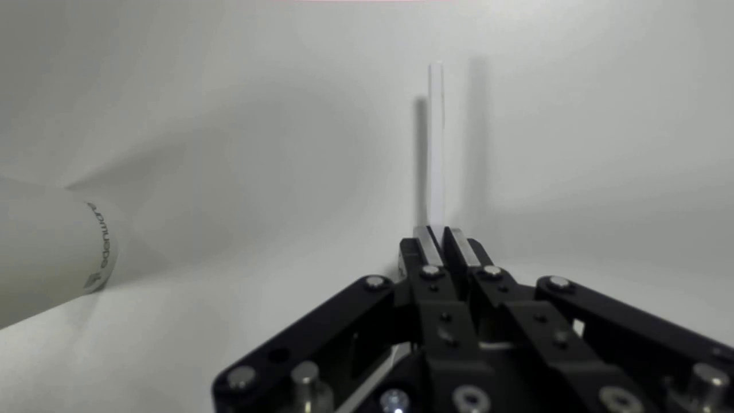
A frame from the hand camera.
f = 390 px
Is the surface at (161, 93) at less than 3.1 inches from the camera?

No.

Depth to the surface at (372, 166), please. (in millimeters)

178 millimeters.

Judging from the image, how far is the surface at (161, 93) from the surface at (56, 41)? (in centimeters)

6.2 centimeters.

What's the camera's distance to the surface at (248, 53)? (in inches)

7.3 inches.

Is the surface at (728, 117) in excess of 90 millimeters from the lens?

Yes.

